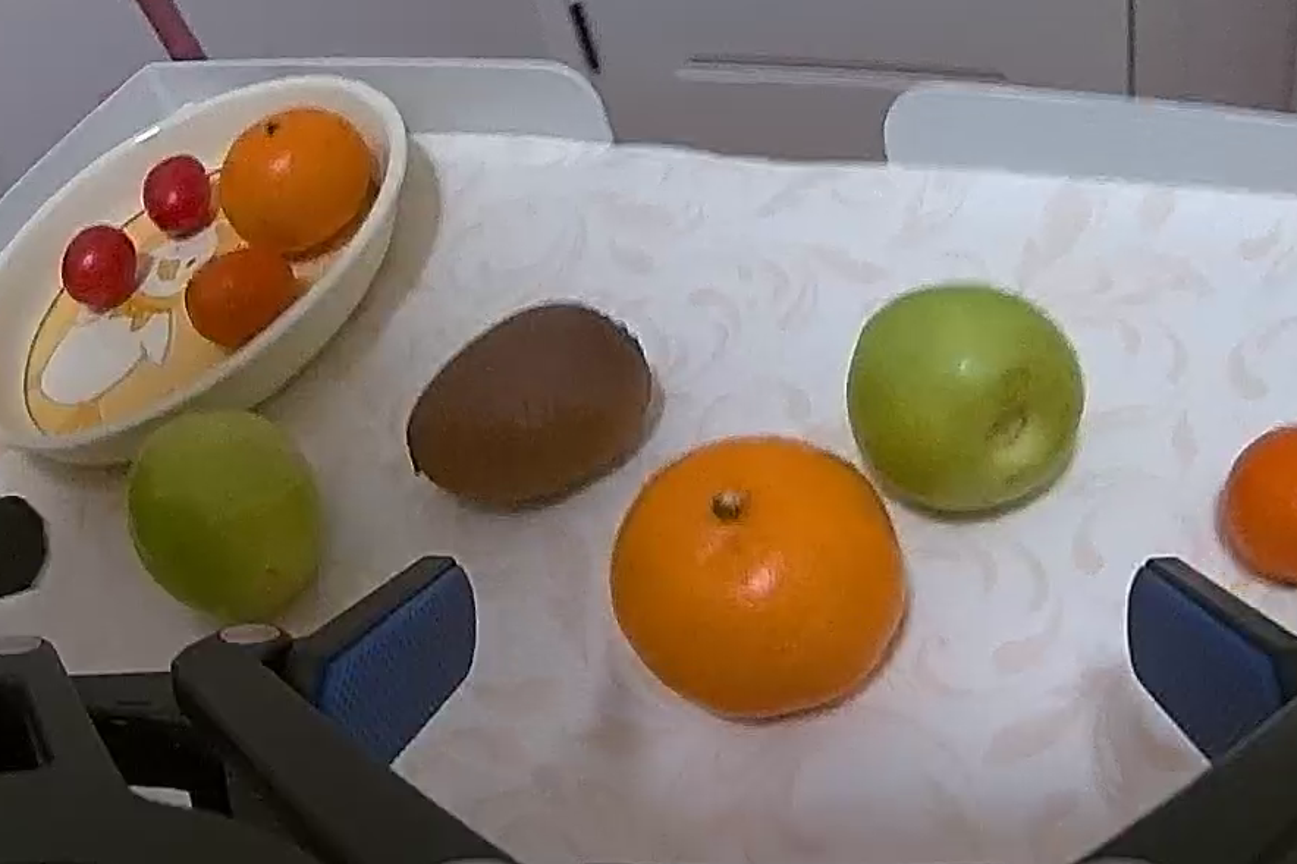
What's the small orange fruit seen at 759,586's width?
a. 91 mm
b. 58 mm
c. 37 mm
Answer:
b.
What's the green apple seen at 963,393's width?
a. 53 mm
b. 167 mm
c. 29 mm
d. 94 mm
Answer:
a.
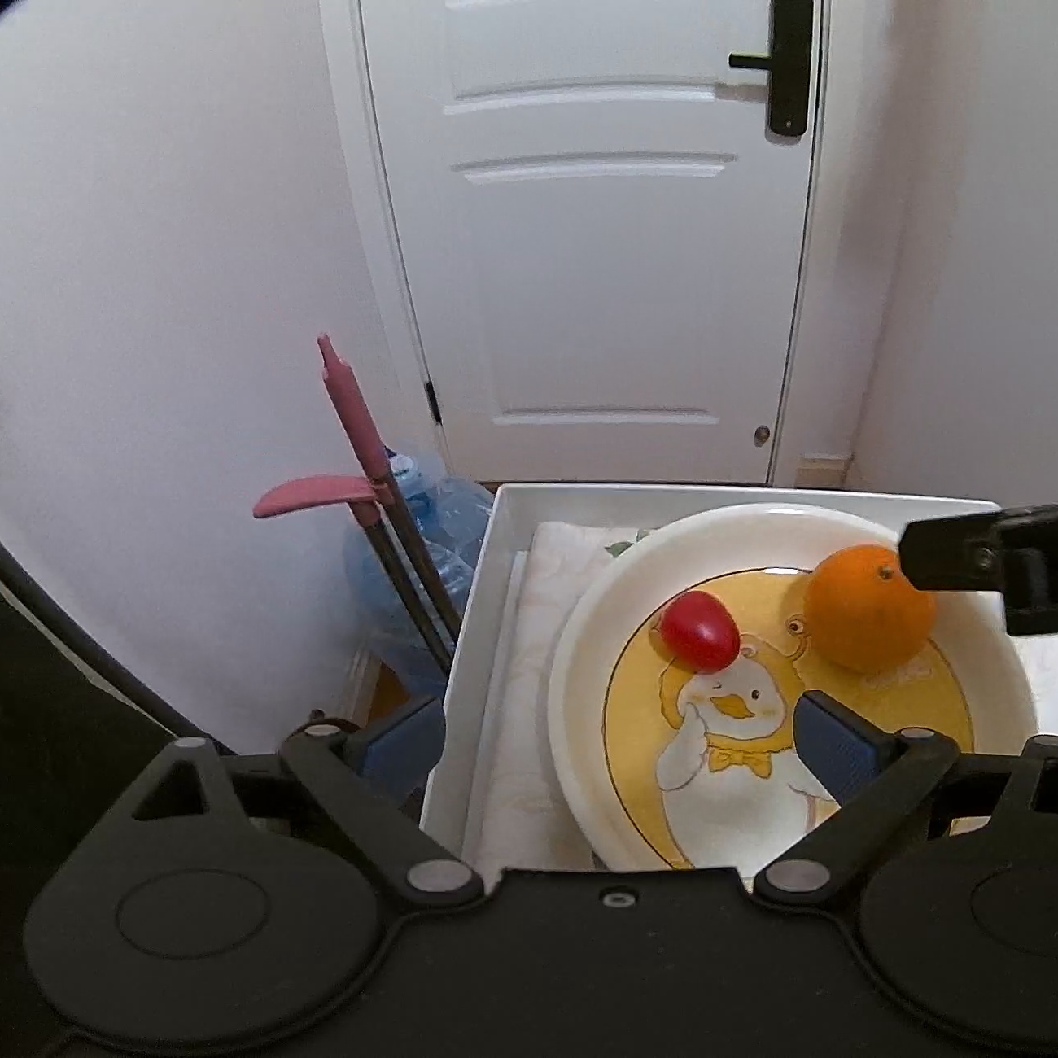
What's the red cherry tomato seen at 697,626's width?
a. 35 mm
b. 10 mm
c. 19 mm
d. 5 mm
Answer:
a.
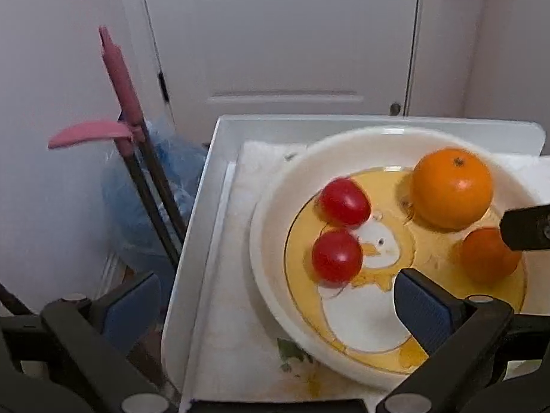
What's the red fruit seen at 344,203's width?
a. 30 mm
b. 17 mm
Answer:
a.
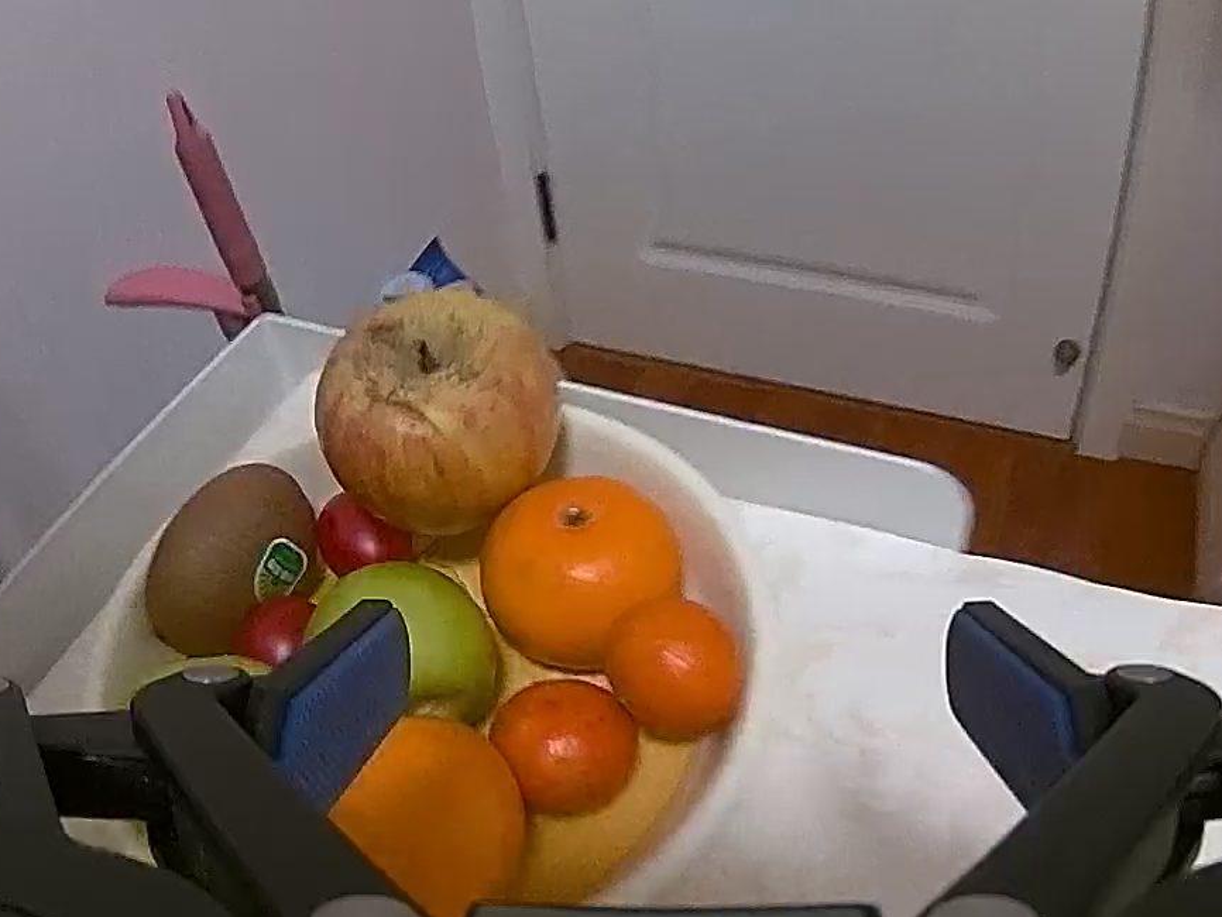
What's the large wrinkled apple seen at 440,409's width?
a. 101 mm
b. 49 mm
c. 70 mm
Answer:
c.
